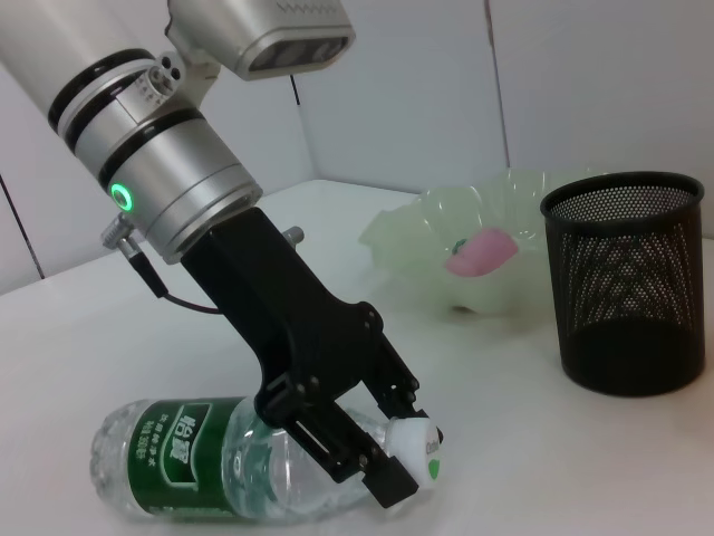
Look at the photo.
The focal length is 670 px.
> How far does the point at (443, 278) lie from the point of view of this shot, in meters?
0.472 m
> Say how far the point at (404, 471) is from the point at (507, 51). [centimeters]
45.4 cm
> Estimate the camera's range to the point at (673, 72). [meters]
0.507 m
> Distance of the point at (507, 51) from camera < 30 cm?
nope
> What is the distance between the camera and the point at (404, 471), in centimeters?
29.5 cm
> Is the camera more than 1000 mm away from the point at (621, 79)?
nope
